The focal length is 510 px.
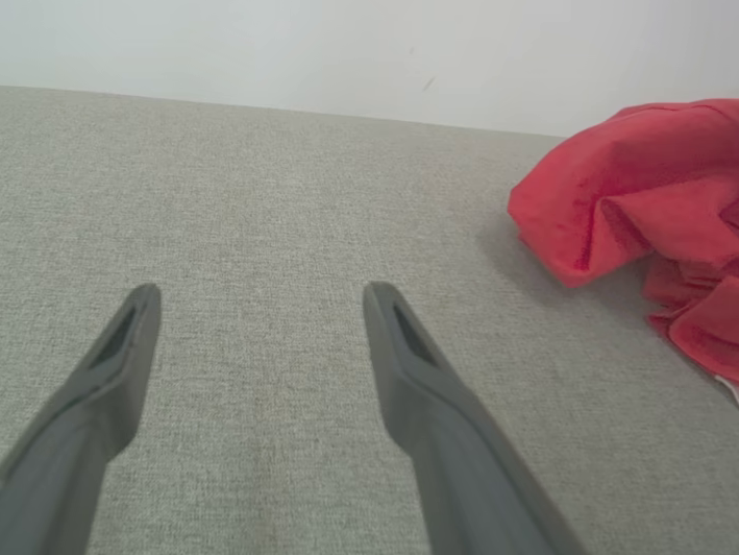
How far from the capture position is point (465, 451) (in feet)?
0.243

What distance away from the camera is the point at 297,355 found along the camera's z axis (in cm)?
21.9

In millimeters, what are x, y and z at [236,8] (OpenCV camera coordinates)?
(-150, -307, 557)

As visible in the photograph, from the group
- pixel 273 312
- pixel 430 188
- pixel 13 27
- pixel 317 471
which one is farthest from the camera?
pixel 13 27

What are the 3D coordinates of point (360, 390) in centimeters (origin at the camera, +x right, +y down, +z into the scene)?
(-0.4, 4.8, 21.7)

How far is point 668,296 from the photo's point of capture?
0.298 m

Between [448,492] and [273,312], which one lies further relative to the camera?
[273,312]

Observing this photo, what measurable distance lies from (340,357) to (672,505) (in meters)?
0.143

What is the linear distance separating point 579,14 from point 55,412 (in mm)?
753

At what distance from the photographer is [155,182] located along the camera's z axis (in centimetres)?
29.0

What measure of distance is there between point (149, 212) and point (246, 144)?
0.394 feet

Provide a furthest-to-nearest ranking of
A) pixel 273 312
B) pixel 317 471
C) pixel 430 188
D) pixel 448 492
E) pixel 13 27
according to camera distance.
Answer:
pixel 13 27 > pixel 430 188 > pixel 273 312 > pixel 317 471 > pixel 448 492

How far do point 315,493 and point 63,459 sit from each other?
0.132 m

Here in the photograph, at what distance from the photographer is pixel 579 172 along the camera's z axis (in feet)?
0.890

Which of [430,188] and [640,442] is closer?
[640,442]

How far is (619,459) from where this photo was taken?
0.232 meters

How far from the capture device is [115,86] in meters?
0.564

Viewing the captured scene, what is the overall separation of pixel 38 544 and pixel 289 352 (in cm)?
16.6

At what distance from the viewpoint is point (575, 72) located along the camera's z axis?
2.353ft

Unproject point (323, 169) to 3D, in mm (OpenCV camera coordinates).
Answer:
(-32, -75, 352)

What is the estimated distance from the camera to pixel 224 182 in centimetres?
30.7

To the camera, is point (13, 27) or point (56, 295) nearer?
point (56, 295)

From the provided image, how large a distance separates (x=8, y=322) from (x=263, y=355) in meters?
0.112
